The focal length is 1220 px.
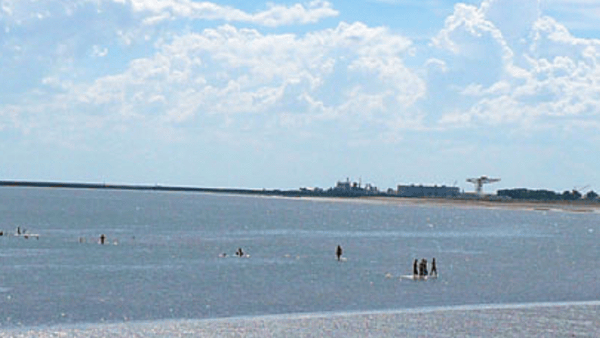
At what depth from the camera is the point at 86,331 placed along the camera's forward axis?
46.2 m

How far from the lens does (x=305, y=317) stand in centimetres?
5386

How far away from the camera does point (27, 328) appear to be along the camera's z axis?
46860mm

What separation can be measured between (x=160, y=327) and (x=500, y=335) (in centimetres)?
1326

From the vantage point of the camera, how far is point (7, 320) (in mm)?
49901

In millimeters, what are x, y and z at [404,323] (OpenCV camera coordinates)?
(4362, 6513, 51599)

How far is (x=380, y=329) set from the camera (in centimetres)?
4896

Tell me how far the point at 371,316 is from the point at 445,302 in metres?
9.22

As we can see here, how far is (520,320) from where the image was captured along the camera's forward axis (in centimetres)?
5400

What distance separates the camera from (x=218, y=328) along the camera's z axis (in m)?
48.2

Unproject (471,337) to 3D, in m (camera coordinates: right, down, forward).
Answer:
(6.45, 6.40, 46.75)

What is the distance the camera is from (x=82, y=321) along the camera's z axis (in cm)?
4988

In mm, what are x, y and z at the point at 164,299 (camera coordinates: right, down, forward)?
(-6781, 6572, 60878)

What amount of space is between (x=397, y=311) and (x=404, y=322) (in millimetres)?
4997

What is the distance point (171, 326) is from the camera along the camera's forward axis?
48533 mm

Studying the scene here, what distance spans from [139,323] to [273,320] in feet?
19.1
